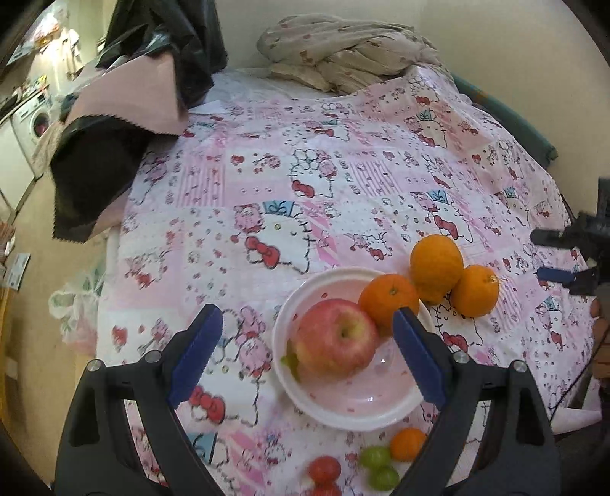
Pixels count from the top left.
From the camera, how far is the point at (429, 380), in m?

0.066 m

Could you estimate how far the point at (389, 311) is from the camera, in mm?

219 mm

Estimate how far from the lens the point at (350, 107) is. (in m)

0.686 m

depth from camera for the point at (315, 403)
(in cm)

19.7 cm

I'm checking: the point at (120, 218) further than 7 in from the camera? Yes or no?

yes

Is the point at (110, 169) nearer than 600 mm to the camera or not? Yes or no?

yes

